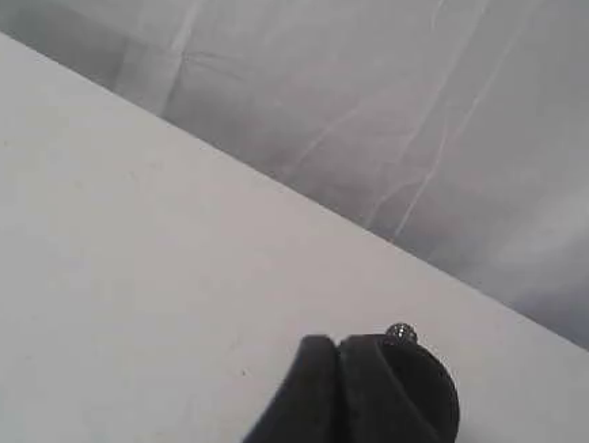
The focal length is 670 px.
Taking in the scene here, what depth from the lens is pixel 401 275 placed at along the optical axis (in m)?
0.680

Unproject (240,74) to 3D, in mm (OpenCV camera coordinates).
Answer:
(-58, -159, 722)

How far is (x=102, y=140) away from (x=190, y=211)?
0.108 m

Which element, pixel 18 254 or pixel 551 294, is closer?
pixel 18 254

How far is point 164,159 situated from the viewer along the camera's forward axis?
63.7 cm

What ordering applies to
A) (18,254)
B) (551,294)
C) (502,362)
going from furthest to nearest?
(551,294)
(502,362)
(18,254)

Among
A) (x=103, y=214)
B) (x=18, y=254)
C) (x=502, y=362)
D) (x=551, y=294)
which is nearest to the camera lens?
(x=18, y=254)

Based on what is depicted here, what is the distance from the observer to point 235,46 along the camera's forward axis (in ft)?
2.332

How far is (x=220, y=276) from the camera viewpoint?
0.519 meters

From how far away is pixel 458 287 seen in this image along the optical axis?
73.3 centimetres

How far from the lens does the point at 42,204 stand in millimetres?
485

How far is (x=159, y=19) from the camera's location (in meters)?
0.712

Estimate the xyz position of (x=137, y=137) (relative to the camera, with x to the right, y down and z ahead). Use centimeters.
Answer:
(-15.0, -8.0, 64.8)

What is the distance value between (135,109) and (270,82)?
145 millimetres

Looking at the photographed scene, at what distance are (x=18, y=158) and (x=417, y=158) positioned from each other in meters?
0.401

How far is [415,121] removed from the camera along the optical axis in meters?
0.711

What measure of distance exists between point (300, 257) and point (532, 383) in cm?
24.9

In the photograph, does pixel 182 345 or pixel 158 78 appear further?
pixel 158 78

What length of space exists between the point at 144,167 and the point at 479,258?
39.2cm

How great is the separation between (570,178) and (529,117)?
0.083m

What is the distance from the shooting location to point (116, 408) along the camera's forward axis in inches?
14.19

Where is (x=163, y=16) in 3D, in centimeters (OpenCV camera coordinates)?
(-13.8, -21.6, 71.0)

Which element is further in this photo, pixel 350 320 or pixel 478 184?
pixel 478 184
